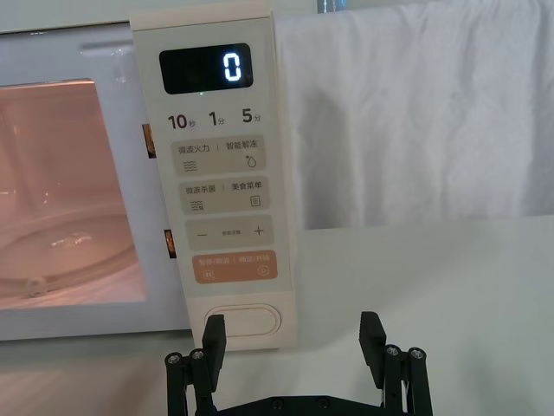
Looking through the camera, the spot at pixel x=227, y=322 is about 25.7 cm away.
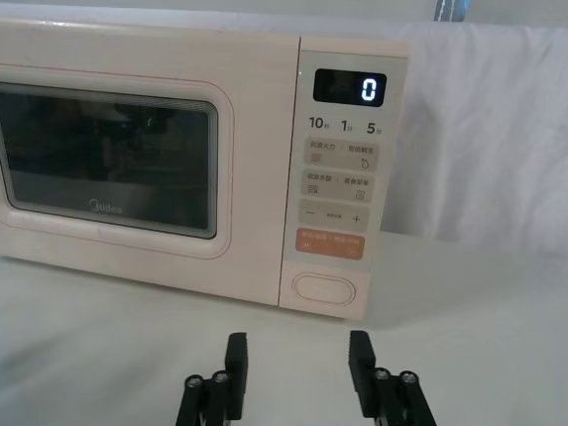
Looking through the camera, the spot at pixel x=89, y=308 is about 36.5 cm away.
